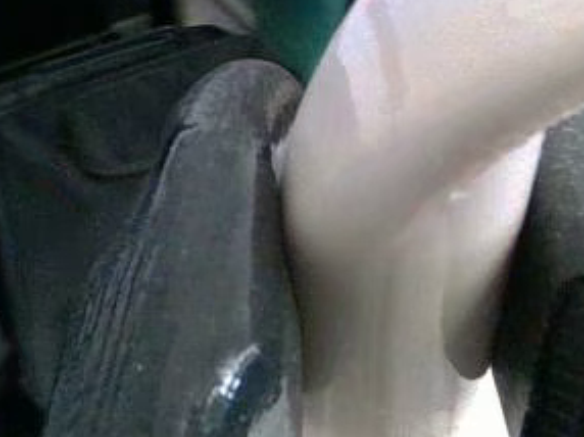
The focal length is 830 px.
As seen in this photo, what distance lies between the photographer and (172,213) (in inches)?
2.50

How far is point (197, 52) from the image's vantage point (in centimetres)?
97.6

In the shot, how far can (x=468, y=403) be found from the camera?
83 mm

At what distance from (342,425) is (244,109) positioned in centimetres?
3.3

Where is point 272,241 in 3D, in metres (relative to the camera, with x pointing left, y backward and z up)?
(0.001, -0.065, -0.002)

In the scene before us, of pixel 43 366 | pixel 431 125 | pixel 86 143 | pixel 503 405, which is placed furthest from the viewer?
pixel 86 143

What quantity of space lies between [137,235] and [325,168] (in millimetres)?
15

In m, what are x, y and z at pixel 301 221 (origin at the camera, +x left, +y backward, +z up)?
(-0.001, -0.068, 0.000)

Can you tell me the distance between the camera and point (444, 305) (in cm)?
6.9

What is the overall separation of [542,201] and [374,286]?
0.015 m

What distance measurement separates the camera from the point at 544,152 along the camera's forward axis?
70mm

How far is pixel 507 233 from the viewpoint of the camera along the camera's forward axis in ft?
0.217

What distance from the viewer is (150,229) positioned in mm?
63

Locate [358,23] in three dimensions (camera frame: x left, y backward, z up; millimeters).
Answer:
(-5, -64, 16)

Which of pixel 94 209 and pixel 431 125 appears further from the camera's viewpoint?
pixel 94 209

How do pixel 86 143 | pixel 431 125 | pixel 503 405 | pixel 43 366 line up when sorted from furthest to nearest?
1. pixel 86 143
2. pixel 43 366
3. pixel 503 405
4. pixel 431 125

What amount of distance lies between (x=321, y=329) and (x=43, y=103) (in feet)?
3.024

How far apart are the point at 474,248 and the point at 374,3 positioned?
0.068 feet

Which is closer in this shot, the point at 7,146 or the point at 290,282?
the point at 290,282

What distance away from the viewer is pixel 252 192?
0.066 meters

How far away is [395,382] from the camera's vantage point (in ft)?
0.253
